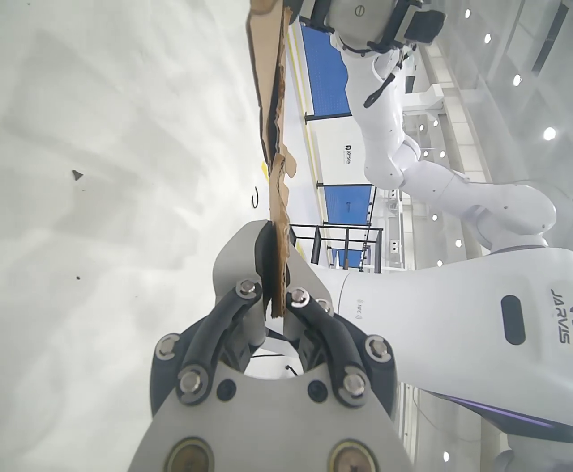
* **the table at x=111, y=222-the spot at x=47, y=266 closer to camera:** The spot at x=47, y=266.
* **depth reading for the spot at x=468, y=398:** 29.6 cm.
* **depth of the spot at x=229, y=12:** 32.8 cm.
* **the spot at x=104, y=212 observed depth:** 18.4 cm.
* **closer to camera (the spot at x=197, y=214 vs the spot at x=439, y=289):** The spot at x=197, y=214.
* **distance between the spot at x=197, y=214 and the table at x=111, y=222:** 12.3 cm.
